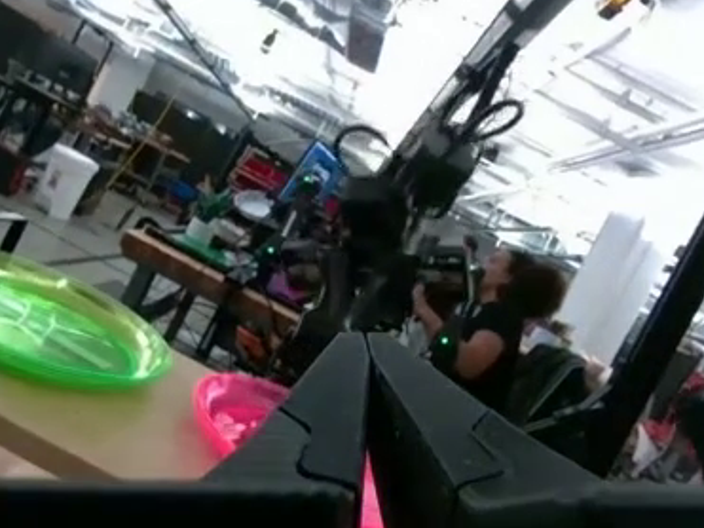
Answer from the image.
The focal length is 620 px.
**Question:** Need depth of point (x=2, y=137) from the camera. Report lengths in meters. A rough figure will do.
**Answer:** From the lens, point (x=2, y=137) is about 4.94 m away.

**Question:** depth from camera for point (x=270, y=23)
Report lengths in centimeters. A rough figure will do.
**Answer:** From the viewpoint of this photo, point (x=270, y=23) is 495 cm away.

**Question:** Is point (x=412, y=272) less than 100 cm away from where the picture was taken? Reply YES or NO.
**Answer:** YES

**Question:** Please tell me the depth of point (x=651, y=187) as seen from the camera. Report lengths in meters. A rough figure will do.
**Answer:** Seen from the camera, point (x=651, y=187) lies at a depth of 4.84 m.

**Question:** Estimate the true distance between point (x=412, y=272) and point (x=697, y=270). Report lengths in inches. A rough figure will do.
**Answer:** The segment joining point (x=412, y=272) and point (x=697, y=270) has a length of 16 in.

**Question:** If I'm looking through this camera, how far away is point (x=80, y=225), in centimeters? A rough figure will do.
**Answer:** Point (x=80, y=225) lies at roughly 513 cm from the camera.

